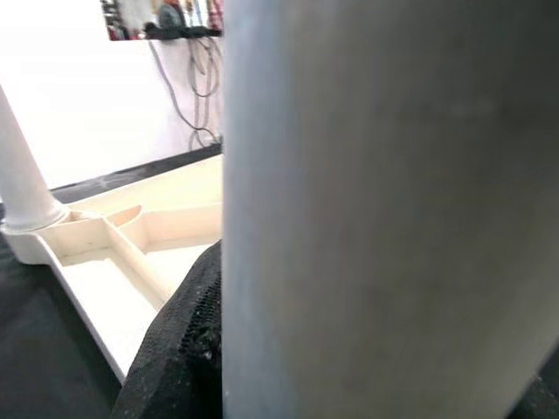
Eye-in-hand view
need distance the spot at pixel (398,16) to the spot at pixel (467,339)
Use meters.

Looks like 0.044 m.

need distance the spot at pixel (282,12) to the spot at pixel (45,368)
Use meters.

Looks like 0.238 m.

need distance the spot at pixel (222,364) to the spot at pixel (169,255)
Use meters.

Looks like 0.245 m.

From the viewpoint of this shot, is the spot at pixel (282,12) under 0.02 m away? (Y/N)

N

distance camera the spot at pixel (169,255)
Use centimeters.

Somewhere near 29.2 cm.

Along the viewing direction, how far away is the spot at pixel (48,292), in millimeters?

It's roughly 255 mm from the lens.

